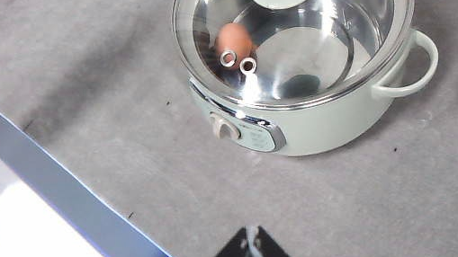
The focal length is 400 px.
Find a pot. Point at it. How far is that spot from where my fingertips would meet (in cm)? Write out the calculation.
Where the fingertips would meet: at (251, 237), depth ≈ 13.4 cm
Pot: at (318, 126), depth ≈ 39.8 cm
Ahead = object depth − fingertip depth = 39.8 − 13.4 = 26.4 cm
Right of the fingertips ≈ 6.5 cm
Down from the fingertips ≈ -5.9 cm
Straight-line distance = √(ahead² + right² + down²) = √(26.4² + 6.5² + (-5.9)²) = 27.8 cm
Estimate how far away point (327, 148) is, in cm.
45.0
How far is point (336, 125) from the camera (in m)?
0.41
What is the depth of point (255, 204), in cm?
48.2
